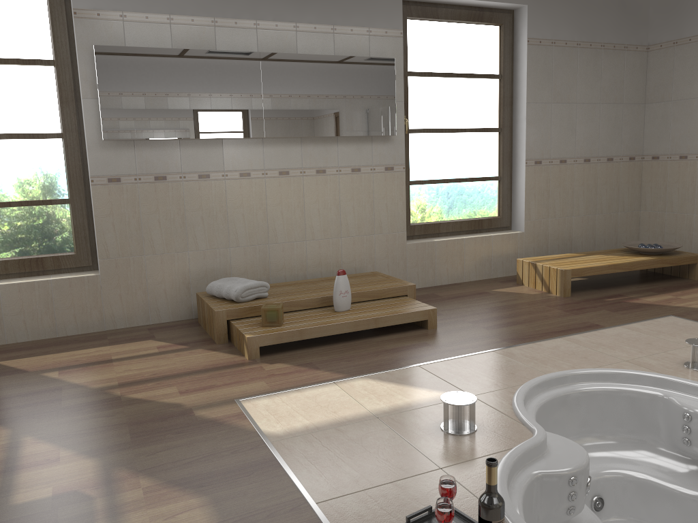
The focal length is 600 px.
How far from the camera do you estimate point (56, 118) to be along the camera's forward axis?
161 inches

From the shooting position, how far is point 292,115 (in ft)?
14.7

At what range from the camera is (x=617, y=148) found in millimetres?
5990

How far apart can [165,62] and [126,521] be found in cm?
309

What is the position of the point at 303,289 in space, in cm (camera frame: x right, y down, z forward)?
(-32, 20, 430)

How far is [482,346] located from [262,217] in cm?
195

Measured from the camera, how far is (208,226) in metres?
4.41

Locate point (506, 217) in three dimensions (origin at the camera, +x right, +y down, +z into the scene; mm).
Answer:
(1498, -417, 5738)

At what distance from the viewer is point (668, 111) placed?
5.84 meters

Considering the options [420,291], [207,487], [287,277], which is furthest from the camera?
[420,291]

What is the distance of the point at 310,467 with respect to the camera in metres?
2.24

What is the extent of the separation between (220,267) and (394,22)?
237cm

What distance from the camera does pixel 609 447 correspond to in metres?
3.04

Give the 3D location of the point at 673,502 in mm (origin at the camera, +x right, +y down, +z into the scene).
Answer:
(1473, 1095, 2748)

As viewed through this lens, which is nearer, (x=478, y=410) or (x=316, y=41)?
(x=478, y=410)

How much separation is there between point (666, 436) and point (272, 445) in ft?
6.29

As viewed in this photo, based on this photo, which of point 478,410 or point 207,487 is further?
point 478,410

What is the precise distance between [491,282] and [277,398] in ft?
9.77

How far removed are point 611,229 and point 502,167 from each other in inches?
56.0

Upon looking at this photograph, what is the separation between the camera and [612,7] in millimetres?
5721

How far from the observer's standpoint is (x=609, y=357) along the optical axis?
3314 millimetres

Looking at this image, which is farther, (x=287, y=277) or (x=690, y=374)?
(x=287, y=277)

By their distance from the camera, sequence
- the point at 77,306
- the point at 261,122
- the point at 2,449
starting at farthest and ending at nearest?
the point at 261,122 > the point at 77,306 > the point at 2,449
